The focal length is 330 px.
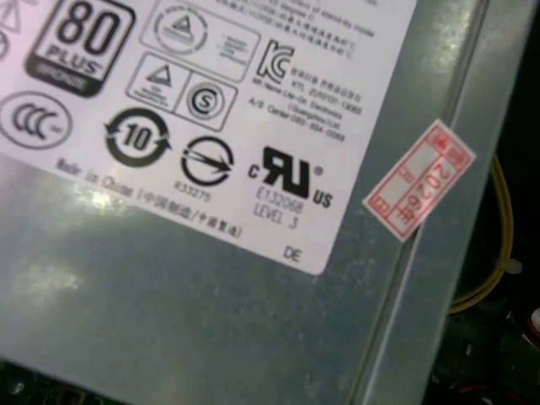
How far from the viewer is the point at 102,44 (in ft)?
0.126

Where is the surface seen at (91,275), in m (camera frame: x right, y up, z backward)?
(-0.019, -0.007, -0.035)

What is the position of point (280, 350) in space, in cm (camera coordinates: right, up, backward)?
(0.1, -1.6, -3.7)

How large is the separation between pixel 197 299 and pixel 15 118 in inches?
1.11

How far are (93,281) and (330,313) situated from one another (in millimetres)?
26

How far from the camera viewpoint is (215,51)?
40 millimetres

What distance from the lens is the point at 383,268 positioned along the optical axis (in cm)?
3.9

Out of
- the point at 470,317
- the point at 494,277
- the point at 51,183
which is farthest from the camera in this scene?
the point at 470,317

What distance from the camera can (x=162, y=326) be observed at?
36 millimetres

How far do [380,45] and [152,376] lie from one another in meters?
0.047

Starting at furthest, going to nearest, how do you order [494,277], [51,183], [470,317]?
1. [470,317]
2. [494,277]
3. [51,183]

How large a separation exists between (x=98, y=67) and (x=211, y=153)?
16mm

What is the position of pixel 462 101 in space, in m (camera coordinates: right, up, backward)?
(0.025, 0.014, -0.043)

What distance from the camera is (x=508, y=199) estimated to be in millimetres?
115

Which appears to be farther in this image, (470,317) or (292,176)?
(470,317)

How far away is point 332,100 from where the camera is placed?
0.041m

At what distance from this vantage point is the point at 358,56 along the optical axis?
0.137 ft

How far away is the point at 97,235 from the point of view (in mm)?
36

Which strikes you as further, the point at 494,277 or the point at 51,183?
the point at 494,277

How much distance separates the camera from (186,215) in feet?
0.122

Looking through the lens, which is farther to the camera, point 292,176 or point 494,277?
point 494,277
